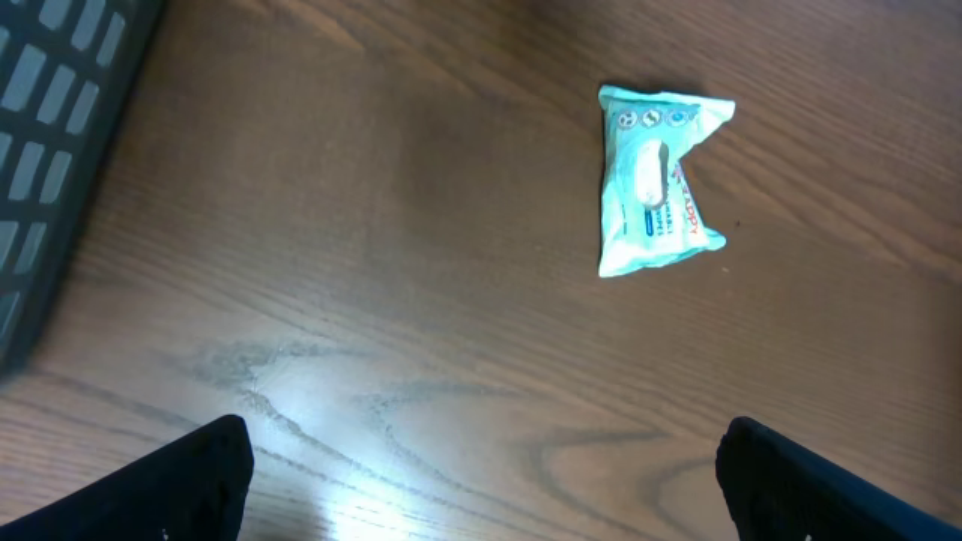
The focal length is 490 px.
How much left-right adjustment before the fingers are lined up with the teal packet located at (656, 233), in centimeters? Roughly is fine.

Should be 12 cm right.

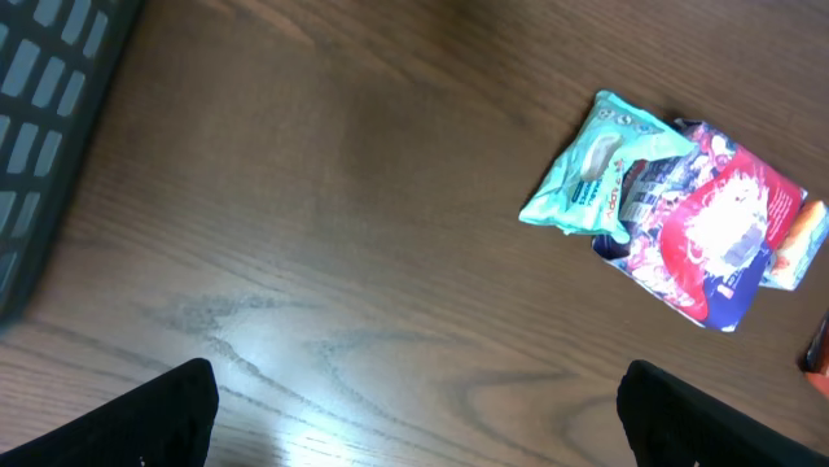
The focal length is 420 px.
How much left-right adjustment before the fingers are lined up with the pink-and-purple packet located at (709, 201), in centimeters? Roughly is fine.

Should be 22 cm right.

